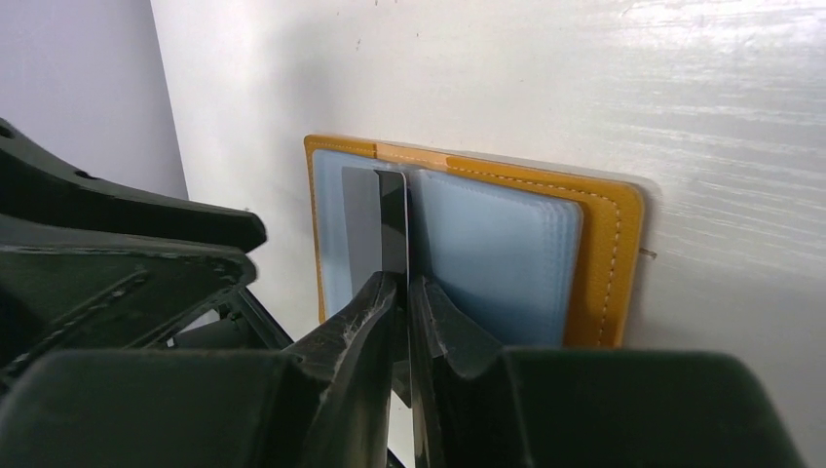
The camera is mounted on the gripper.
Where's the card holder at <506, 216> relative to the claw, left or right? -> right
